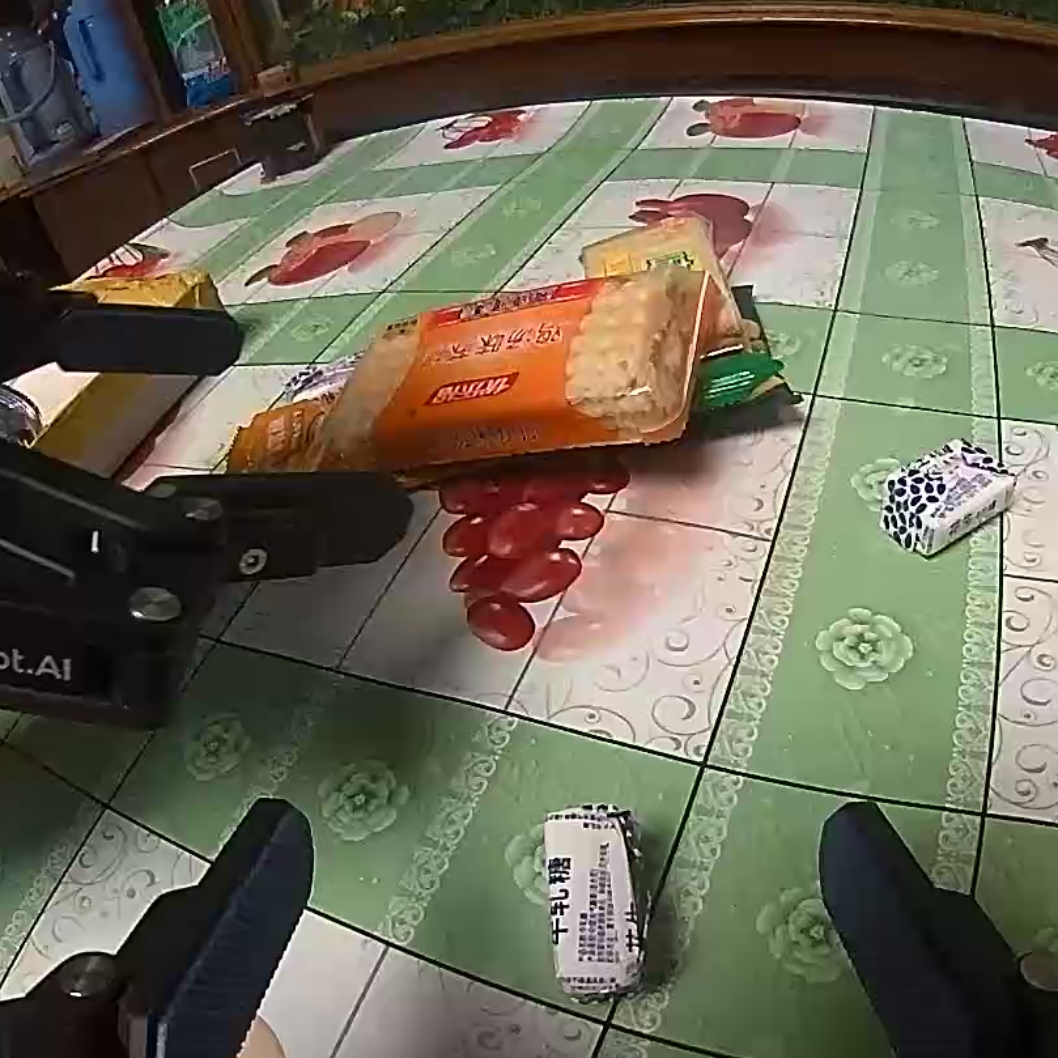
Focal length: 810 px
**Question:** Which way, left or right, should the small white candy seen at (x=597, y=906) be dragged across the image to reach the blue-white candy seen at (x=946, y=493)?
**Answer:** right

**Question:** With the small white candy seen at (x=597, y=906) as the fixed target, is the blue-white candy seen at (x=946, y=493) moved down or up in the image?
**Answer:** down

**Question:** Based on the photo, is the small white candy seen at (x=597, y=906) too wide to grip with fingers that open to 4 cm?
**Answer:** no

